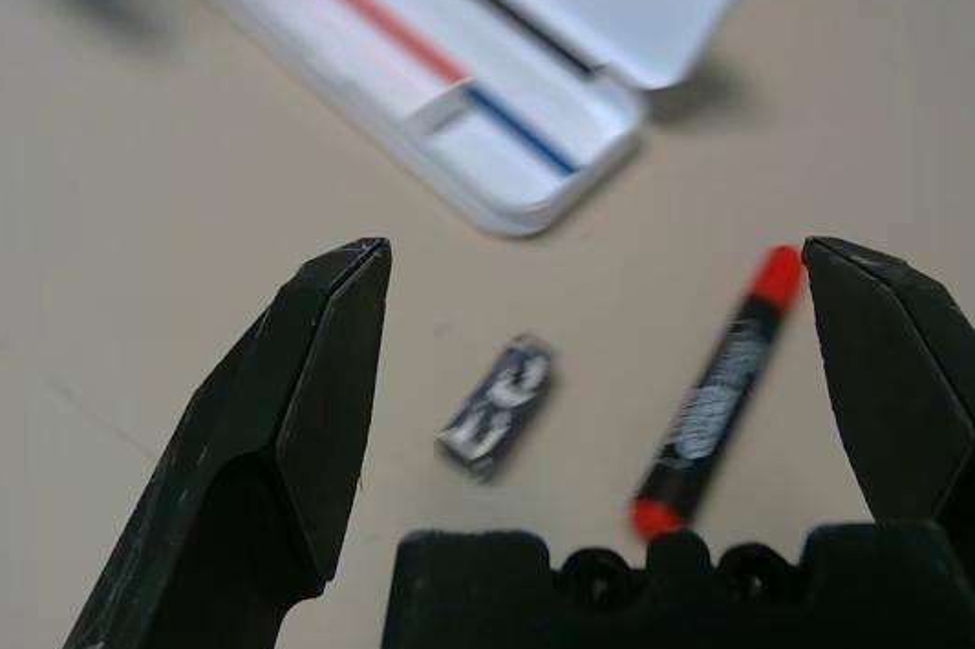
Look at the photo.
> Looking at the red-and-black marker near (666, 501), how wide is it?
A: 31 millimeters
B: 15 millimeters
B
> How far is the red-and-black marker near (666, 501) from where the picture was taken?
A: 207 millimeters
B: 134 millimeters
A
